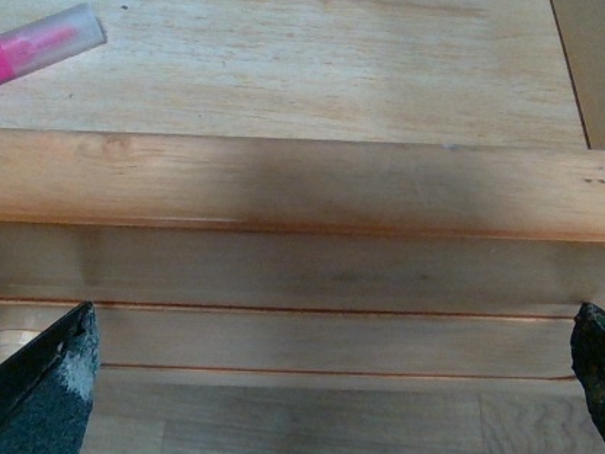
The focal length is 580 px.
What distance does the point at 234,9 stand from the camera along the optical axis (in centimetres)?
22.3

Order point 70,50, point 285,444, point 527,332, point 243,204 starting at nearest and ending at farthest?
point 243,204, point 527,332, point 70,50, point 285,444

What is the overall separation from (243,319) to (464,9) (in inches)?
6.92

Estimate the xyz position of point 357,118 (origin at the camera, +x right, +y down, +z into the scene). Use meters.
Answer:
(0.020, -0.039, 0.208)

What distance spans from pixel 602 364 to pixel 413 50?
0.158 metres

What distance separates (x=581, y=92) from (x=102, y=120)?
0.563 ft

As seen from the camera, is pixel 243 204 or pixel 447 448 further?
pixel 447 448

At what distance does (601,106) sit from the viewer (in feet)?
0.644

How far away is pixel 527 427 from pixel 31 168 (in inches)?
18.27

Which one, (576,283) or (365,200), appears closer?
(365,200)

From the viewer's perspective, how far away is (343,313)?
0.108 metres

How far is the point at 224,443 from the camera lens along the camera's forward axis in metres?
0.437

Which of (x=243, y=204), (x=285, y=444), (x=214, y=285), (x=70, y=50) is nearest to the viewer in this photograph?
(x=243, y=204)

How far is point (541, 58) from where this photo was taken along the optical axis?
0.730 ft

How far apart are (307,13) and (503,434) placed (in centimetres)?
36.6

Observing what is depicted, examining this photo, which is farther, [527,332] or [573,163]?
[527,332]

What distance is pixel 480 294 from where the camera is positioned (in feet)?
0.326

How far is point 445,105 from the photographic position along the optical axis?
8.36 inches

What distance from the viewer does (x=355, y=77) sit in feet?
0.703

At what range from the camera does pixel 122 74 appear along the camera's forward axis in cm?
20.7

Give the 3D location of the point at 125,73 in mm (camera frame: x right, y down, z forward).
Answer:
(-65, -57, 207)

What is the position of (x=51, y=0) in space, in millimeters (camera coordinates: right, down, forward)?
(-99, -89, 218)

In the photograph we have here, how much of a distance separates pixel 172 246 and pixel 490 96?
167 mm
